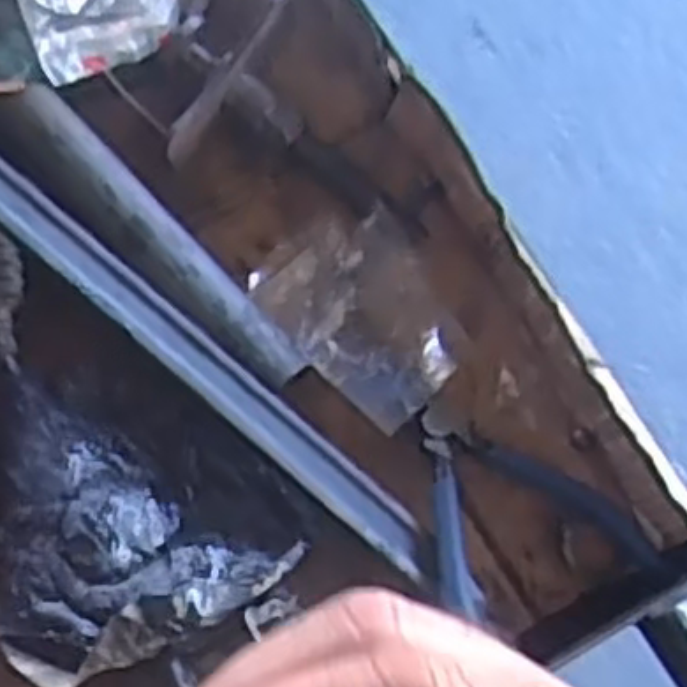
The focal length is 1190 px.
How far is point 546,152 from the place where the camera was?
1.502 m

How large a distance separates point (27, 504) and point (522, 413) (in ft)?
0.775

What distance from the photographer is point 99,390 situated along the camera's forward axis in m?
0.566

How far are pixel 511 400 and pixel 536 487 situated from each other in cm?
4.5

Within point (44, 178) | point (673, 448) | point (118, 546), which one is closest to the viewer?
point (118, 546)

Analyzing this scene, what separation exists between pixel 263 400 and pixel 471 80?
3.517 feet

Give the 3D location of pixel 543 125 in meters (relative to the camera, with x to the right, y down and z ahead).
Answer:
(0.239, -0.260, 1.514)

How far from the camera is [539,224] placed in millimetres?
1456

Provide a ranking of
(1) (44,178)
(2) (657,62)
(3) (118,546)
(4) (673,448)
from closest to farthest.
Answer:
(3) (118,546) < (1) (44,178) < (4) (673,448) < (2) (657,62)

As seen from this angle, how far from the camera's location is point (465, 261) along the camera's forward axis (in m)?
0.590

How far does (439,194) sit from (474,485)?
14.5cm

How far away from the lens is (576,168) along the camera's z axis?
4.914ft

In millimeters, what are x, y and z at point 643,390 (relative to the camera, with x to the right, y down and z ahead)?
(347, 57, 1426)

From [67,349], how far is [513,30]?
114.5 cm

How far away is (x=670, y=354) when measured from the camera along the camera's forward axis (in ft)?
4.741

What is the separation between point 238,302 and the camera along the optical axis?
551 mm

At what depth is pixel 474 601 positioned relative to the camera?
530 millimetres

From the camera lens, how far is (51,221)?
0.535m

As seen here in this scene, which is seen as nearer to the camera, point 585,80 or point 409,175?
point 409,175

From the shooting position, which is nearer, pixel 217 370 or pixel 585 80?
pixel 217 370

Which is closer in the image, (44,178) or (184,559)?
(184,559)

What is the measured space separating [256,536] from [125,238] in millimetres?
151

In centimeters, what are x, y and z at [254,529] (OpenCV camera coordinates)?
(-4.2, 8.8, 55.6)
